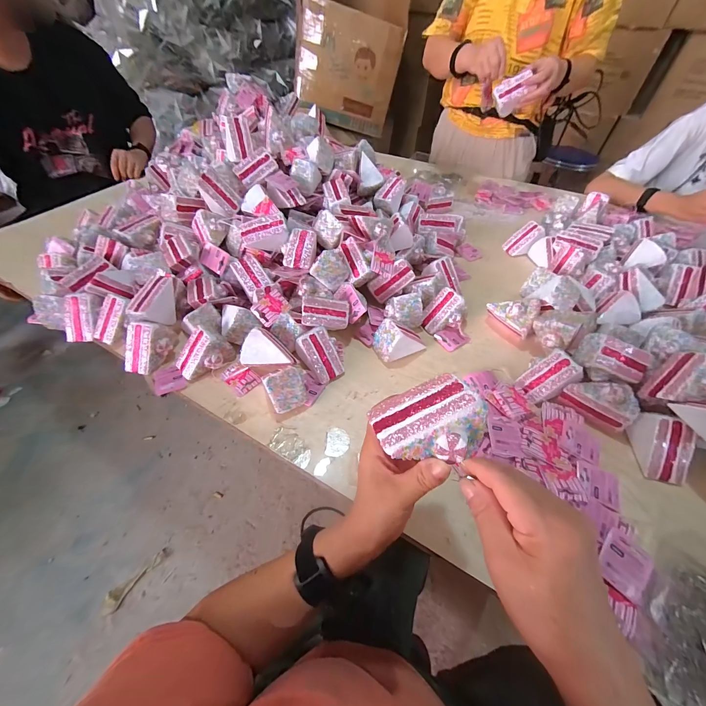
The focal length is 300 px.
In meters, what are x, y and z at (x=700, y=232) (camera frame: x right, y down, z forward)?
(0.906, -0.312, 0.783)

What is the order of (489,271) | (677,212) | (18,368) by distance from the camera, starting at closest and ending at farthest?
(489,271), (677,212), (18,368)

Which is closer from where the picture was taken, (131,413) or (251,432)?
(251,432)

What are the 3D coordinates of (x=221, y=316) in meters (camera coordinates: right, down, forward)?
(-0.248, -0.068, 0.565)

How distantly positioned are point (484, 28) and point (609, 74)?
113.0cm

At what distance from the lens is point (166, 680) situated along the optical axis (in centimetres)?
24.1

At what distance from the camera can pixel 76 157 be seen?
0.892 metres

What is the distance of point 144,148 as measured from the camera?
3.286 feet

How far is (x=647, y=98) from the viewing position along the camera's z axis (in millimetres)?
1444

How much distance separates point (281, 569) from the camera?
0.286 m

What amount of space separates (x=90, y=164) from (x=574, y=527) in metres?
1.351

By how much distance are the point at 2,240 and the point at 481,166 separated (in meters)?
1.331

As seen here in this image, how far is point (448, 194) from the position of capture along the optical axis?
858 millimetres

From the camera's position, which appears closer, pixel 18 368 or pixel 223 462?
pixel 223 462

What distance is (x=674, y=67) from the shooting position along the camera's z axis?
1339 mm

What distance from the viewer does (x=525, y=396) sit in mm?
486

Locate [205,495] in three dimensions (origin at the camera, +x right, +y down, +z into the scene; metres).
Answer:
(-0.506, 0.488, 1.030)

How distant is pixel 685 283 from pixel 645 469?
45.3 centimetres

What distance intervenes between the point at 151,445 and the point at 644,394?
137.6cm

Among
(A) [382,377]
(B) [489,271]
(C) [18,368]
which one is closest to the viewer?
(A) [382,377]

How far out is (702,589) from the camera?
333 mm

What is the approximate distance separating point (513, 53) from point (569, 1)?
133mm

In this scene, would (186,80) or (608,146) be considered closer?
(608,146)
